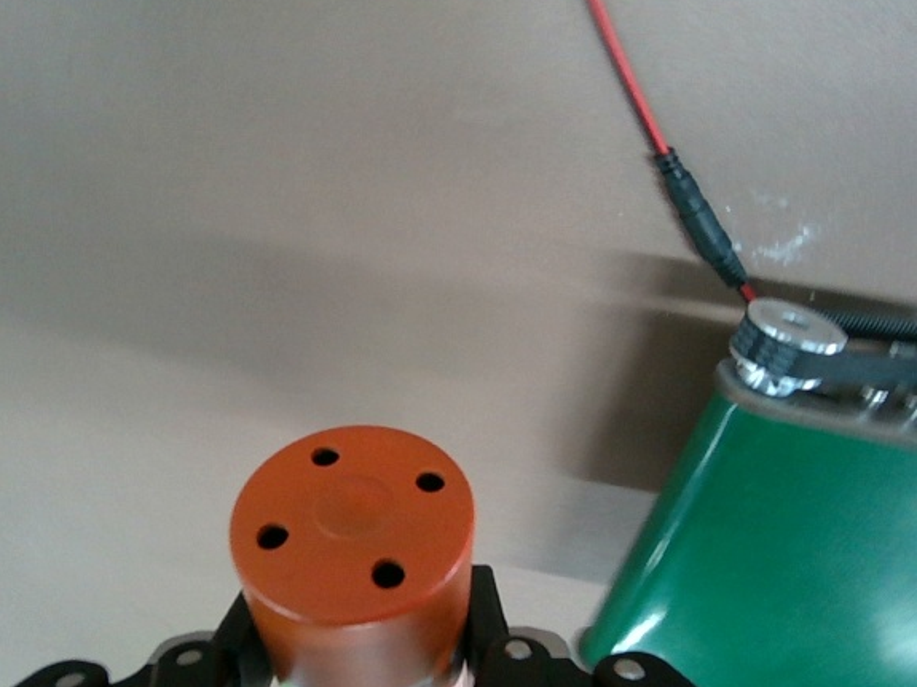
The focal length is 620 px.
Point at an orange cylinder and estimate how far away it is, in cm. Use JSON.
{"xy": [351, 526], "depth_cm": 11.4}
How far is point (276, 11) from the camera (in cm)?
20.4
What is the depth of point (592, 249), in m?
0.24
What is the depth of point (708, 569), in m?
0.23
